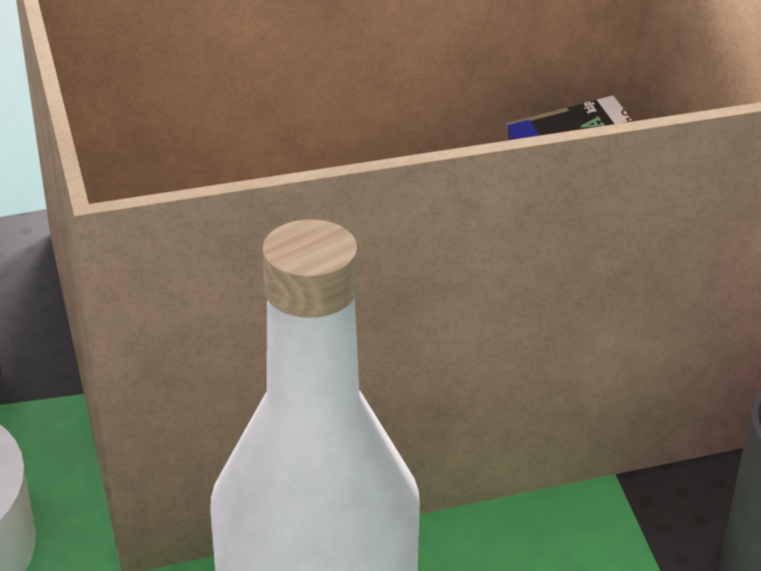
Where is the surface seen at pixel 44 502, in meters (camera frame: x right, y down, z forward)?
(-0.176, 0.113, 0.833)

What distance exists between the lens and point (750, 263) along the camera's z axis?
2.581ft

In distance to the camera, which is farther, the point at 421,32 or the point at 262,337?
the point at 421,32

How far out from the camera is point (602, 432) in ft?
2.726

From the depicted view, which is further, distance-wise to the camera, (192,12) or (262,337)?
(192,12)

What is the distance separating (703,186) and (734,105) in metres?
0.198

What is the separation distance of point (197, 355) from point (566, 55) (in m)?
0.422

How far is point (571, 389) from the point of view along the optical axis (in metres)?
0.805

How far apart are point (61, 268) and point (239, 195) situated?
277 millimetres

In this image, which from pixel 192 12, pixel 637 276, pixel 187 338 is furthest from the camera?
pixel 192 12

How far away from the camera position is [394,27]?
3.257ft

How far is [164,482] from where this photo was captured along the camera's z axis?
2.508 feet

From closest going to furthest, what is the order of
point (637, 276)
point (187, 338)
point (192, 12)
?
point (187, 338), point (637, 276), point (192, 12)

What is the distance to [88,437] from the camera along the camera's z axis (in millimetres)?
872

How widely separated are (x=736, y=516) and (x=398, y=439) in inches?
6.61

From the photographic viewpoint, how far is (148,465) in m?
0.755

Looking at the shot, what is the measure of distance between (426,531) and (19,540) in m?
0.205

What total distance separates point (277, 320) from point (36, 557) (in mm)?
345

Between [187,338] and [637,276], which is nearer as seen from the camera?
[187,338]

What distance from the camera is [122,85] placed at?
964 millimetres

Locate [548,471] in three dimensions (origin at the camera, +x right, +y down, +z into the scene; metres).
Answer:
(0.088, 0.098, 0.837)

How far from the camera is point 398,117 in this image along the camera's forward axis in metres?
1.035

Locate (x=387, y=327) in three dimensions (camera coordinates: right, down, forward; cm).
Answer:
(0.3, 2.0, 74.5)
